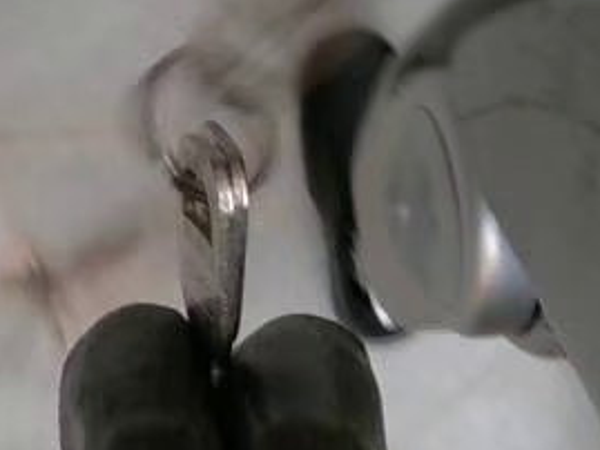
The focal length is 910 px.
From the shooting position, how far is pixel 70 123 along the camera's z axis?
598mm

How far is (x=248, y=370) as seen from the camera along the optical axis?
0.282 feet

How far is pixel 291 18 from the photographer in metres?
0.598

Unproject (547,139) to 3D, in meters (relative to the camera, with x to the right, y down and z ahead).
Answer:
(0.049, -0.017, 0.197)

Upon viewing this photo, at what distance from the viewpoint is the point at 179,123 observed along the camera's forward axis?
0.602 metres

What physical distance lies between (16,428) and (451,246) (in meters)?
0.459

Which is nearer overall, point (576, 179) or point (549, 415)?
point (576, 179)

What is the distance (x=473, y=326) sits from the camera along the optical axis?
0.278 meters

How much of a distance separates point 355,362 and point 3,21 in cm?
55.1

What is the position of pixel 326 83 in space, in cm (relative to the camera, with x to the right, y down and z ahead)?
(1.4, -8.7, 59.3)

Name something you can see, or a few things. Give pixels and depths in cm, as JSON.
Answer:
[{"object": "key", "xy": [213, 235], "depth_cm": 8.7}]

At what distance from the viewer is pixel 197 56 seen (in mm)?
597

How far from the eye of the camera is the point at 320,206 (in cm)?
61.0

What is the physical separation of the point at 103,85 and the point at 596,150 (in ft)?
1.515

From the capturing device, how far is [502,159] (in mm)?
219

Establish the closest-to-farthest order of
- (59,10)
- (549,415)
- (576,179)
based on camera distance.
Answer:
(576,179) → (59,10) → (549,415)

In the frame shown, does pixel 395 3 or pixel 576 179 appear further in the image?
pixel 395 3

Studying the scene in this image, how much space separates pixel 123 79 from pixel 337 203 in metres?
0.163
